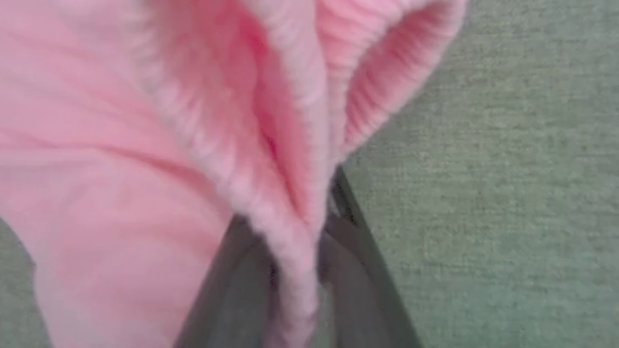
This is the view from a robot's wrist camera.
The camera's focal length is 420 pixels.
[request] Looking at this photo, is the point at (8, 4) or the point at (505, 206) farther from where the picture was taken? Reply in plain English.
[reply] That would be the point at (8, 4).
[request] I'd like the distance from the camera to the point at (553, 262). Reply in plain English.
[reply] Close to 3.9 inches.
[request] I want the one farther from the camera, the point at (31, 333) or the point at (458, 105). Reply in plain English.
[reply] The point at (31, 333), it's more distant.
[request] Can you measure the point at (8, 4) to the point at (31, 333)? Reply in plain English.
[reply] Close to 4.2 inches.
[request] Less than 3 inches from the camera: is that where the point at (610, 310) is?
[reply] Nope
[request] Compute the depth of the point at (557, 98) in camera coordinates. Reply in plain English.
[reply] Looks like 3.8 inches.
